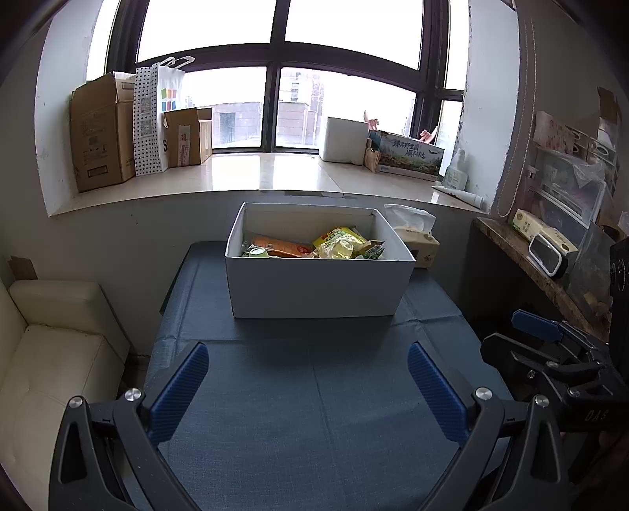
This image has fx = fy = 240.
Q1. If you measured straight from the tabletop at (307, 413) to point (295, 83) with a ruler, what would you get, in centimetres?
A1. Approximately 113.3 cm.

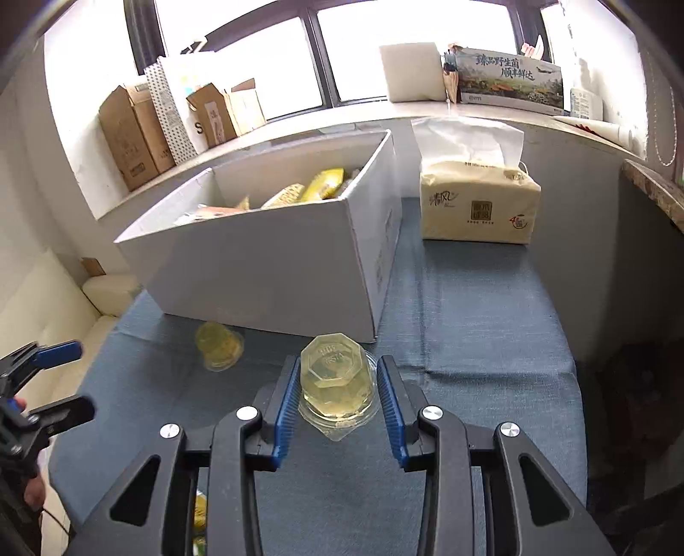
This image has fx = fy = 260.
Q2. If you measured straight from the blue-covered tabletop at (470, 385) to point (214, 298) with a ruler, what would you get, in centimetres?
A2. Approximately 22.6 cm.

